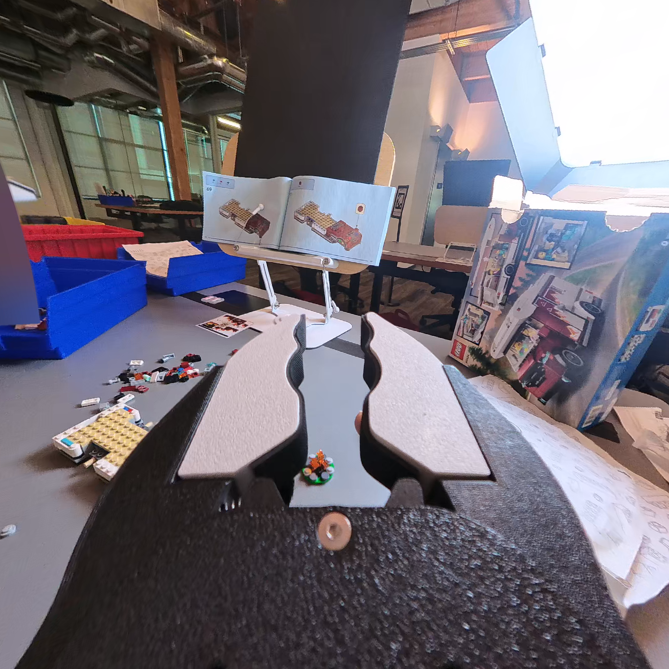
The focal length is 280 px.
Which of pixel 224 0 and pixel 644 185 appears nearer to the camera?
pixel 644 185

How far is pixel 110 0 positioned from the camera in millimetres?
2675

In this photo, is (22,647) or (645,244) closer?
(22,647)

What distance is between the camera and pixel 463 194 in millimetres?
1483

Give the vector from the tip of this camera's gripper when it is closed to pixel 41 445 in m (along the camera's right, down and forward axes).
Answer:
(-0.301, 0.123, 0.145)

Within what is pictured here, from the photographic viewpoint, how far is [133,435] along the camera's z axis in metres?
0.28

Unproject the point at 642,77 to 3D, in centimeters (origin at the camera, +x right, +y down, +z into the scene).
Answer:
(38.2, -31.8, 34.8)

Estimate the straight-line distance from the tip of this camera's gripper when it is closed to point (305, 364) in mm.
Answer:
336

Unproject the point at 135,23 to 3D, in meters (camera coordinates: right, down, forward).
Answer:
(-2.148, -3.348, 3.022)

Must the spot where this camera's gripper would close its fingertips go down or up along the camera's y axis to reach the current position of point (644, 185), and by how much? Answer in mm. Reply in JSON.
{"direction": "up", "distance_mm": 210}

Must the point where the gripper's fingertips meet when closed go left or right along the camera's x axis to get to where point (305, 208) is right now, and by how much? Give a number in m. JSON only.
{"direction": "left", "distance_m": 0.050}

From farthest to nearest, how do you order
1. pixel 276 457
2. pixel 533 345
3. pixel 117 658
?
1. pixel 533 345
2. pixel 276 457
3. pixel 117 658

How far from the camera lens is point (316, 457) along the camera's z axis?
28.5 cm

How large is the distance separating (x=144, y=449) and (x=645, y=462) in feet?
1.62

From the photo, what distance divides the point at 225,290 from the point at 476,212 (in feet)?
4.50

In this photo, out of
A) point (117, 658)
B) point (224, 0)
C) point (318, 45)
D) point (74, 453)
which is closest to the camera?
point (117, 658)

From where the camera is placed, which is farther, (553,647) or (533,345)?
(533,345)

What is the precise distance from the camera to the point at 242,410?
7.8cm

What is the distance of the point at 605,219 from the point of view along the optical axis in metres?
0.31

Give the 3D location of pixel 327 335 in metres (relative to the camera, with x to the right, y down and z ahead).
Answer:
(-0.014, 0.002, 0.579)

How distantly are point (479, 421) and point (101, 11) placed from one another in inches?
194.58

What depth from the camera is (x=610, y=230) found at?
0.31 m

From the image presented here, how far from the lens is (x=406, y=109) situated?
396.6 cm

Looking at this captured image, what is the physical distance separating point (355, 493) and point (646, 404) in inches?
19.66

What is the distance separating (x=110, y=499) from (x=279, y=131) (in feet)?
2.00

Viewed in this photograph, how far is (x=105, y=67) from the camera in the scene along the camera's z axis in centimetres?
414.8

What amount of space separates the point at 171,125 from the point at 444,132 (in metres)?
3.96
